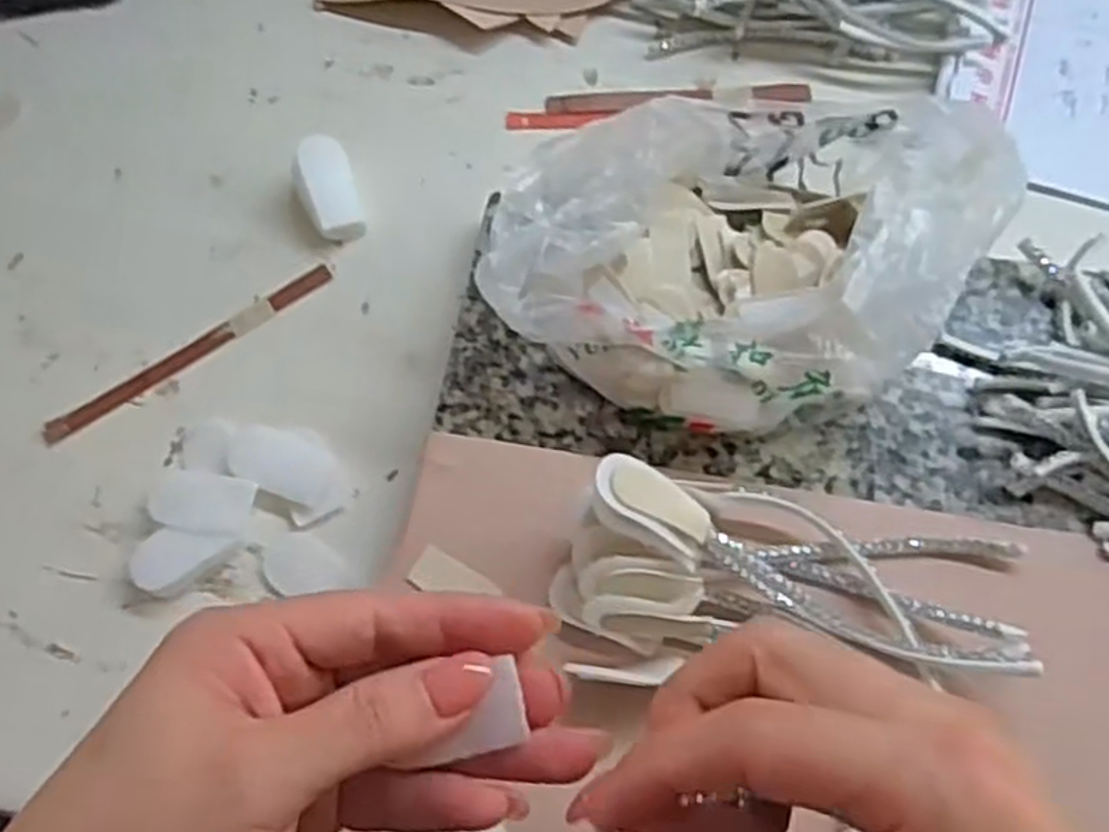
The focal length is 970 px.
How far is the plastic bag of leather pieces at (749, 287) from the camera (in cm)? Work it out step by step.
Endpoints: (488, 211), (1017, 211)
True size ≈ 20.7 cm
Size in the image = 1017 − 488 = 529 px
Distance from the camera = focal length × true size ÷ size in the image = 970 × 20.7 ÷ 529 = 38.0 cm
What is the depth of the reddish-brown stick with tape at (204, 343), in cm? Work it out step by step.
Endpoints: (43, 440), (332, 270)
True size ≈ 14.9 cm
Size in the image = √((332 − 43)² + (440 − 270)²) = 335 px
Distance from the camera = focal length × true size ÷ size in the image = 970 × 14.9 ÷ 335 = 43.1 cm
